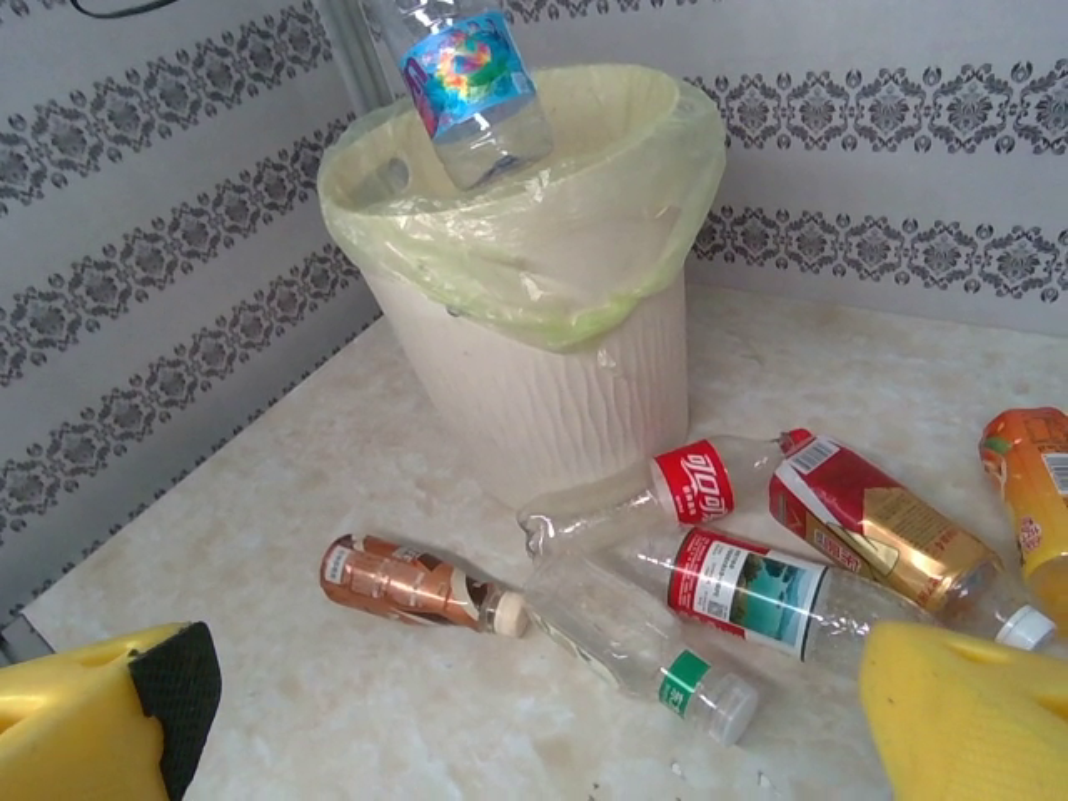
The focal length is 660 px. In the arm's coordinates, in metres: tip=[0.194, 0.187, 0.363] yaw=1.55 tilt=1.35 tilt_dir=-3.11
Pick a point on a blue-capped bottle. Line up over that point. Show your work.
Blue-capped bottle: at (454, 50)
Spot straight below the gripper: below the image
Error right in the image: about -0.038 m
Error up in the image: about 0.358 m
Image right, in the arm's axes = (cos(yaw), sin(yaw)) = (cos(1.55), sin(1.55)) = (0.021, 1.000)
Image up, in the arm's axes = (-sin(yaw), cos(yaw)) = (-1.000, 0.021)
Move = error right * image right + error up * image up = -0.038 * (0.021, 1.000) + 0.358 * (-1.000, 0.021) = (-0.359, -0.030) m
Goal = tip + move = (0.194, 0.187) + (-0.359, -0.030) = (-0.165, 0.157) m
Length of the move = sqrt((-0.359)^2 + (-0.030)^2) = 0.360 m
Lined up before moving (within 0.02 m)? 0.360 >= 0.02, so no
